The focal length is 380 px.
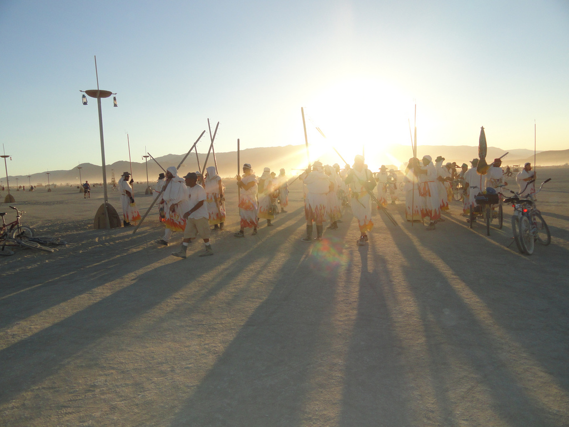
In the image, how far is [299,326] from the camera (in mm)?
4359

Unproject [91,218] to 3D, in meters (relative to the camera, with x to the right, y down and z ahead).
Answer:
(-8.07, 0.22, 16.00)

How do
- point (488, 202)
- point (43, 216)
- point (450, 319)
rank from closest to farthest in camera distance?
point (450, 319) → point (488, 202) → point (43, 216)

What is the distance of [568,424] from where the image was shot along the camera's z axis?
2.62m

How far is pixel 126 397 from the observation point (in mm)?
3088

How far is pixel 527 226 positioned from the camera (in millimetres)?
7328

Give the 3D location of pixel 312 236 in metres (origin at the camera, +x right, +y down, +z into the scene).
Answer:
(0.74, 0.62, 10.31)

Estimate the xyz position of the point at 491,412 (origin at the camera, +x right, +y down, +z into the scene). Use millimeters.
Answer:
(1488, 1428, 2750)

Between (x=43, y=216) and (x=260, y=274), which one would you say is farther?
(x=43, y=216)

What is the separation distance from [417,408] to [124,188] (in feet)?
39.7

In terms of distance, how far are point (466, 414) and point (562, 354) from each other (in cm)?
150

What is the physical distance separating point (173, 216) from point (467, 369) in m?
7.64

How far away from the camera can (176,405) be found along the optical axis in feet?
9.70

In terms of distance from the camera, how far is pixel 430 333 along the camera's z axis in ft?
13.3

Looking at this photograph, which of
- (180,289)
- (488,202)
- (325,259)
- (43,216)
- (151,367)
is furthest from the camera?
(43,216)

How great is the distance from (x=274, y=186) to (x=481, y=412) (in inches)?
414

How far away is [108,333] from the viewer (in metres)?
4.32

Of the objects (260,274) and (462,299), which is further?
(260,274)

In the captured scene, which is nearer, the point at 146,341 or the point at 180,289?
the point at 146,341

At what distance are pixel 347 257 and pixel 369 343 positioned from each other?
159 inches

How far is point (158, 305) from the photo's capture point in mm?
5191

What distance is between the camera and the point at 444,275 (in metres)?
6.17

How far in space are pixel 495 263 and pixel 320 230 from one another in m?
4.07
